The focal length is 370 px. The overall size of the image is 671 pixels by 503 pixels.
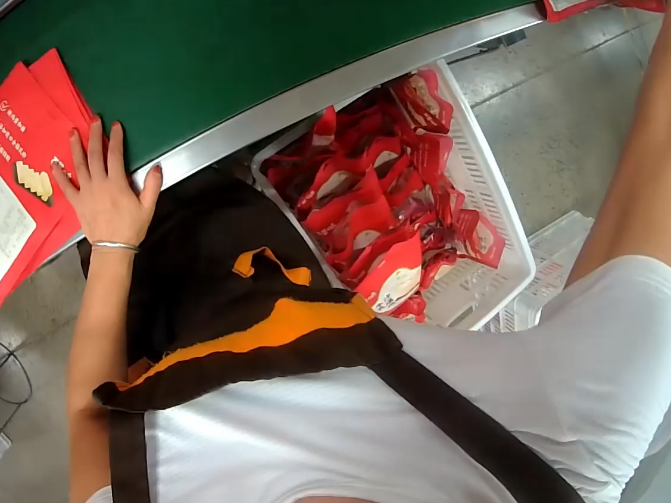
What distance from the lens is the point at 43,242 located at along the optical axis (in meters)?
0.365

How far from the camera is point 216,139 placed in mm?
404

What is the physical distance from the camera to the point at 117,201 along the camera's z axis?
1.182 ft

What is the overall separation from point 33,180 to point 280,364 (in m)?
0.402

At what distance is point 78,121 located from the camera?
34.2 centimetres

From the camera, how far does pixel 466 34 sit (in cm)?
44.9

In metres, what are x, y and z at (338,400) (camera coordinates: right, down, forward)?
(0.003, 0.087, 0.202)

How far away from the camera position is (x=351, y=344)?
23.9 cm

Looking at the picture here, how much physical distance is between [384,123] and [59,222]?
75.6 centimetres

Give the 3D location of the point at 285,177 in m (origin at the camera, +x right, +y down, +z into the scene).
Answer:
(-0.103, -0.152, 0.736)

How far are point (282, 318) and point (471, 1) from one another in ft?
1.907

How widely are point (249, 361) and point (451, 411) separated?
0.135 m

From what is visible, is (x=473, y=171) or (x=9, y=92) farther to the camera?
(x=473, y=171)

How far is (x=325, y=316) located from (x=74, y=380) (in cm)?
29.6

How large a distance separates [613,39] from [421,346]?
2016mm

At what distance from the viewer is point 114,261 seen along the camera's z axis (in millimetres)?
369

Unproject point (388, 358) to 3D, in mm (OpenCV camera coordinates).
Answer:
(33, 68, 222)

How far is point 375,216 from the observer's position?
755 millimetres

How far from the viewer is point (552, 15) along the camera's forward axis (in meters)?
0.445
